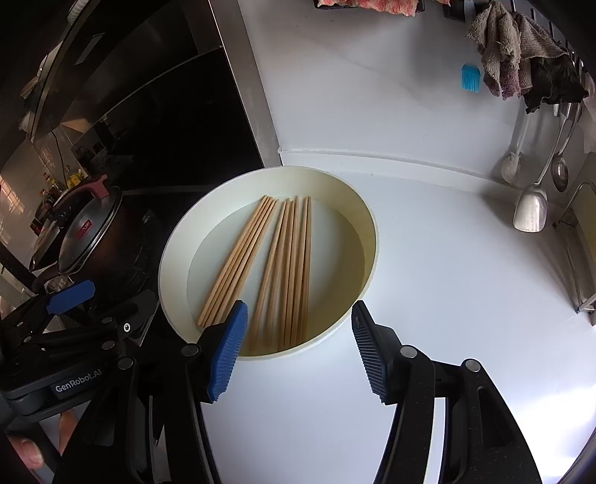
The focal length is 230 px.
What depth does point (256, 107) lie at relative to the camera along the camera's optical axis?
0.337 m

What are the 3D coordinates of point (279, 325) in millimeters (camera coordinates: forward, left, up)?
(259, 22, -84)

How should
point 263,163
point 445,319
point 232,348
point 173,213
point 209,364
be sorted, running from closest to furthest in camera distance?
point 209,364 < point 232,348 < point 445,319 < point 263,163 < point 173,213

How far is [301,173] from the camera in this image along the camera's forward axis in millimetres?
340

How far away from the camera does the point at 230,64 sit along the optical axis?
0.243 metres

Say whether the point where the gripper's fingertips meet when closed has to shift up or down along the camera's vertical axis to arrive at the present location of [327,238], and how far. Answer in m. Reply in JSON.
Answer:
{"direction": "up", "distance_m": 0.058}

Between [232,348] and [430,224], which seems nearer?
[232,348]

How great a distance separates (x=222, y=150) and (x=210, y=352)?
406 millimetres

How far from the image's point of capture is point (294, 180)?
0.353m

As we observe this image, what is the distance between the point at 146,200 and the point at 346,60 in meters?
0.597

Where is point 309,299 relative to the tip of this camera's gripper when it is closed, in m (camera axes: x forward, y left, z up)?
(0.143, -0.012, -0.018)

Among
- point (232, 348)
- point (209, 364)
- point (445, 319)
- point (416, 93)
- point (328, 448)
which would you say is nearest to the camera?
point (209, 364)

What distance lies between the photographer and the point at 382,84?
0.275 metres

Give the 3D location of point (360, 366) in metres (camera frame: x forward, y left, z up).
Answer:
(0.238, -0.072, -0.132)

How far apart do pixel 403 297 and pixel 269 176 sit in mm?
272

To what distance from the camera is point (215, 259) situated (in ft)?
1.095

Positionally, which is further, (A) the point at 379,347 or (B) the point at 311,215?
(B) the point at 311,215

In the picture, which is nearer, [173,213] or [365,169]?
[365,169]

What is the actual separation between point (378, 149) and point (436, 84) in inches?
6.87

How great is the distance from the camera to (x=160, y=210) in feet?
1.604

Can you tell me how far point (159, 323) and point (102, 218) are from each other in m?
0.192

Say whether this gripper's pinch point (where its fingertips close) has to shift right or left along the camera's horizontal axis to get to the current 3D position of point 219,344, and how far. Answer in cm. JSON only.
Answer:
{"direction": "left", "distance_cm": 3.3}

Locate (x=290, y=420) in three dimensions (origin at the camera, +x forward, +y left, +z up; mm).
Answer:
(213, 9, -191)

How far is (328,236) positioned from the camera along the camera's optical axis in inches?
12.63

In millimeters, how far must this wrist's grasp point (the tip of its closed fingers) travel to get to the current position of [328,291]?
150

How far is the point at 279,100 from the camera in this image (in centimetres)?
35.5

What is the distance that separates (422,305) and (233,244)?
28.8cm
